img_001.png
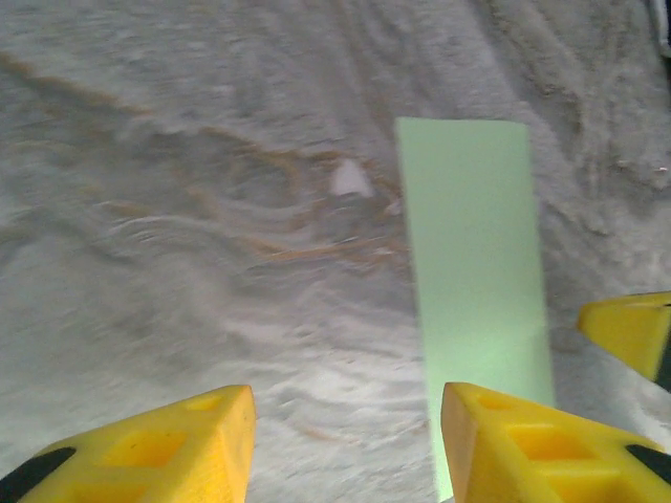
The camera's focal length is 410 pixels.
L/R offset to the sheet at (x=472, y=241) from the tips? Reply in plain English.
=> From here, 7.1 cm to the right.
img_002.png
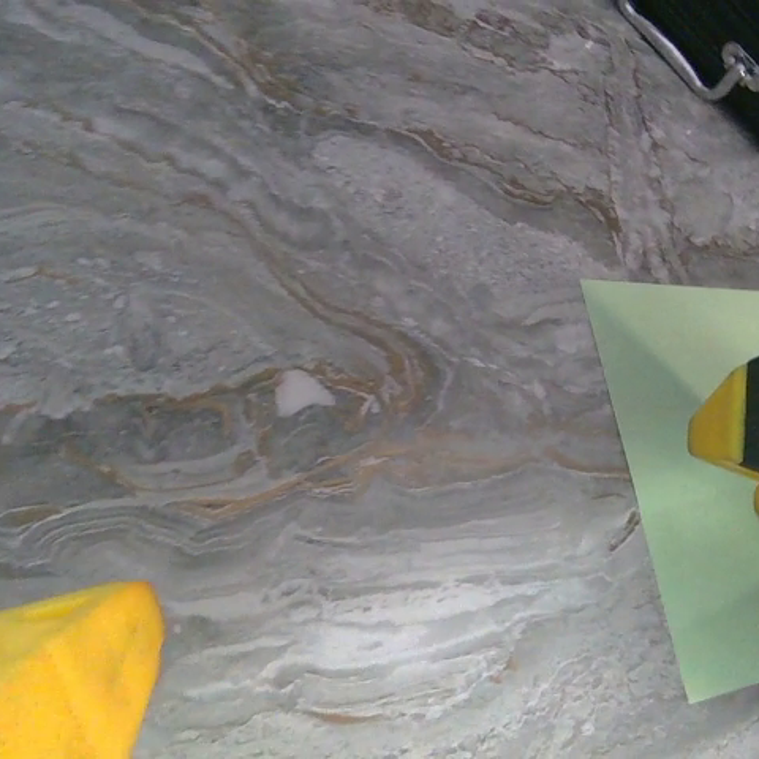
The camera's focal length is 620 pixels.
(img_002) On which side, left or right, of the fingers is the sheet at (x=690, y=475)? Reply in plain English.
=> It's right for the sheet at (x=690, y=475).
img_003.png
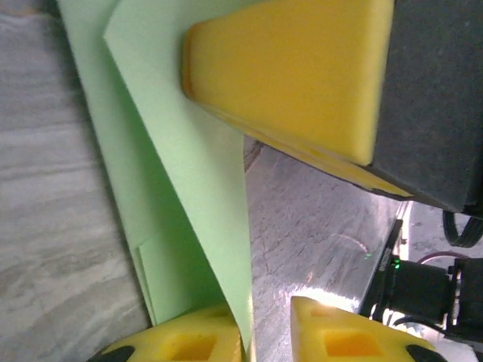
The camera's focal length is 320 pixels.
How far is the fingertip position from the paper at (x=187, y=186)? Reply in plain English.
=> I estimate 4.7 cm.
